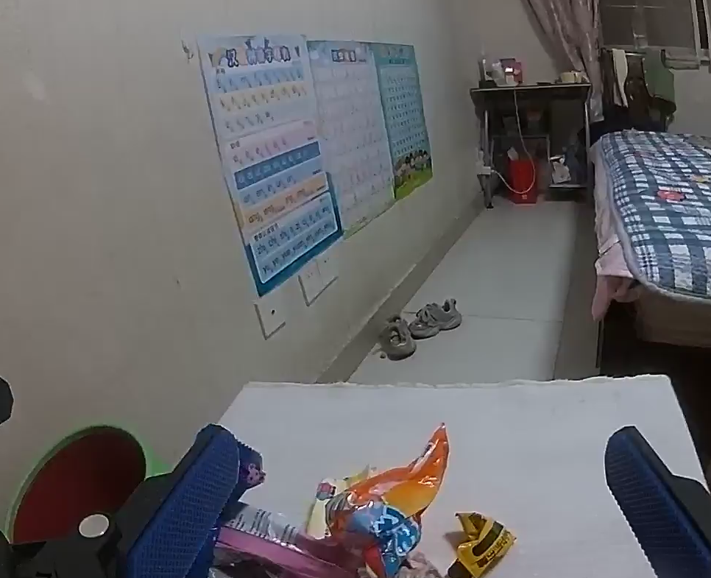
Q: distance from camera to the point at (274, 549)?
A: 26.2 cm
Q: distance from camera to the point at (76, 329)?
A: 63.4 cm
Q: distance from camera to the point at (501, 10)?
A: 242.4 cm
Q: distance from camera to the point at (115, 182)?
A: 68.8 cm
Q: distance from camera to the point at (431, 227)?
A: 193.5 cm
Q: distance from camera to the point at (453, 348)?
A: 137.1 cm
